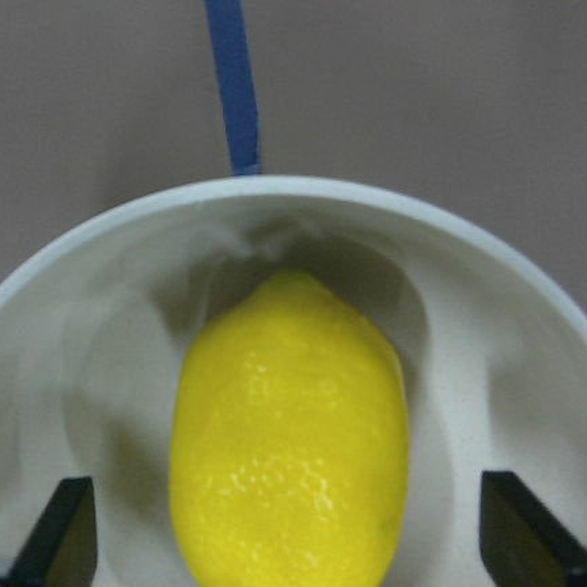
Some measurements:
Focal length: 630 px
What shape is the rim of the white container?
The rim is curved and looks round.
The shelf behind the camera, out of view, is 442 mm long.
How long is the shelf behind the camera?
442 mm
What planar move lines the claw up with the bowl at (4,383), no forward motion? (in mm)
64 left, 31 up
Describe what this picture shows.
A yellow lemon sits in a white bowl on a grey-brown surface with a blue strip on it, and dark gripper tips show at the lower left and right.
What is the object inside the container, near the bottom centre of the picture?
A yellow lemon.
